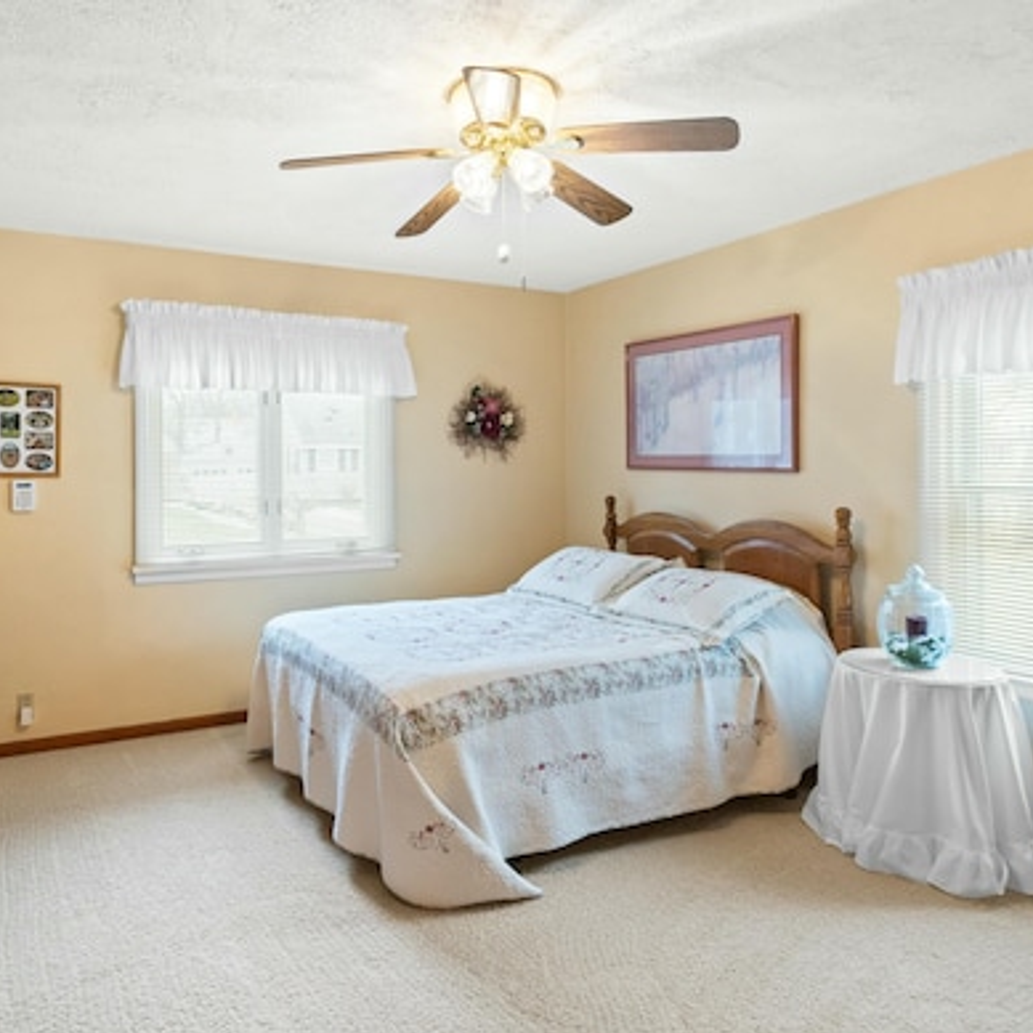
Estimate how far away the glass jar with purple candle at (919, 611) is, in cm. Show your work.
Edge pixels: (915, 564), (915, 669)
Actual size ~ 37.2 cm
Size in pixels = 669 - 564 = 105 px
Focal length ~ 890 px
Distance from the camera = focal length * actual size / size in pixels = 890 * 37.2 / 105 = 315.3 cm
